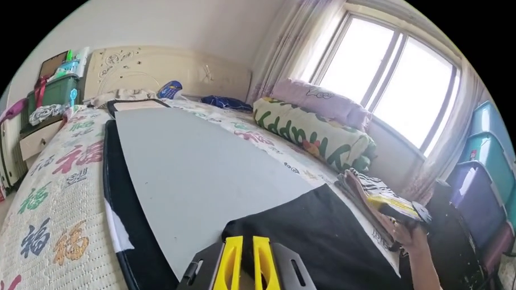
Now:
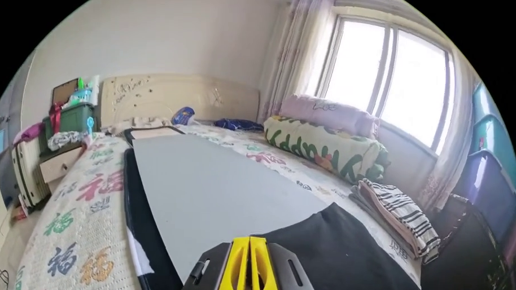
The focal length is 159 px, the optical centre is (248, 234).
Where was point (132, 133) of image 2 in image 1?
[116, 105]
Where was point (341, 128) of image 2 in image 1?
[333, 117]
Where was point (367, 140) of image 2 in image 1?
[358, 132]
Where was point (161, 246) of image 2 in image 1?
[142, 219]
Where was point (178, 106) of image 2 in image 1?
[165, 80]
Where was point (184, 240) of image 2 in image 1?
[167, 214]
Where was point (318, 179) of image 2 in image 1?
[305, 163]
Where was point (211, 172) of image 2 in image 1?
[198, 146]
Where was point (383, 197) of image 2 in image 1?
[368, 188]
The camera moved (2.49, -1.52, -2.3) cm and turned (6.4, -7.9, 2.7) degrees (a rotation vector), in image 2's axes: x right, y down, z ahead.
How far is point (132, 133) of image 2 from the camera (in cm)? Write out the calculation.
Same point in image 1: (116, 105)
Lens distortion: too large to triangulate
Depth by eye: about 134.9 cm
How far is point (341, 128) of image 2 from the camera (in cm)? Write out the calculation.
Same point in image 1: (333, 117)
Lens distortion: too large to triangulate
Depth by eye: about 123.5 cm
